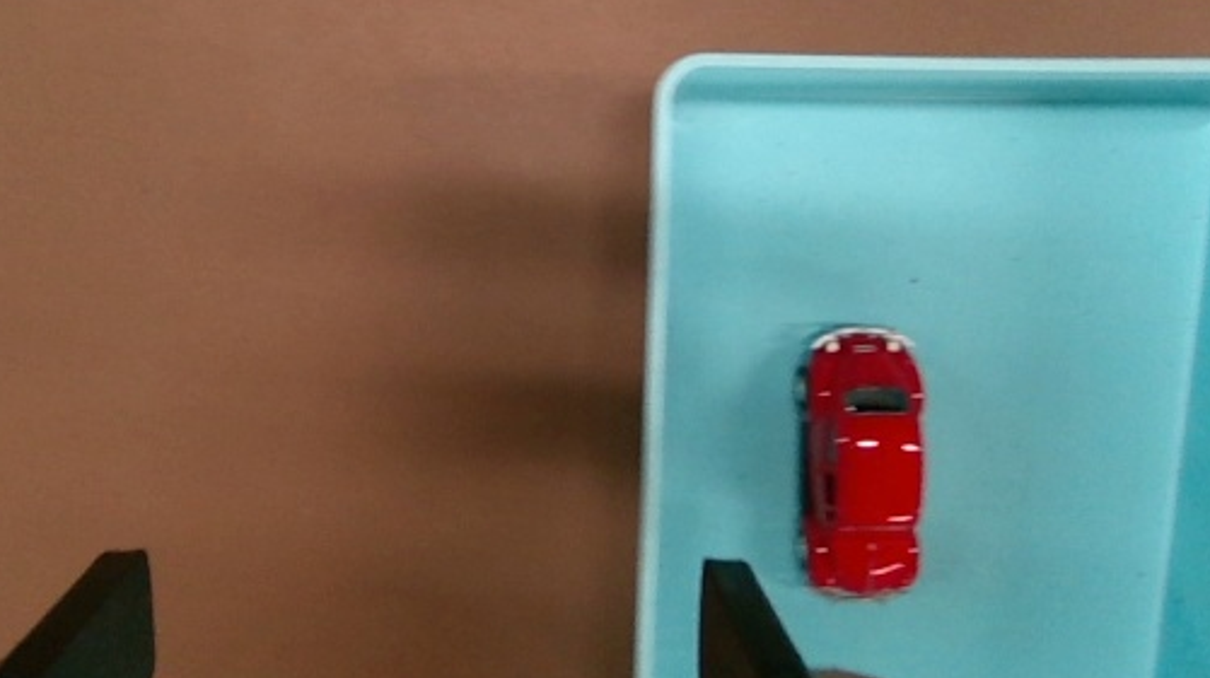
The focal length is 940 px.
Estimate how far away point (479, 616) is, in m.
0.418
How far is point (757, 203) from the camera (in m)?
0.382
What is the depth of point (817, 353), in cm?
37.7
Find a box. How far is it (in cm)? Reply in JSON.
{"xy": [926, 73], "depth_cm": 28.8}
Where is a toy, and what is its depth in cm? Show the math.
Position in the image: (858, 462)
Edges: (863, 329), (863, 597)
Size in pixels = 597 - 329 = 268 px
Real size ~ 10.6 cm
Depth = focal length * real size / size in pixels = 940 * 10.6 / 268 = 37.2 cm
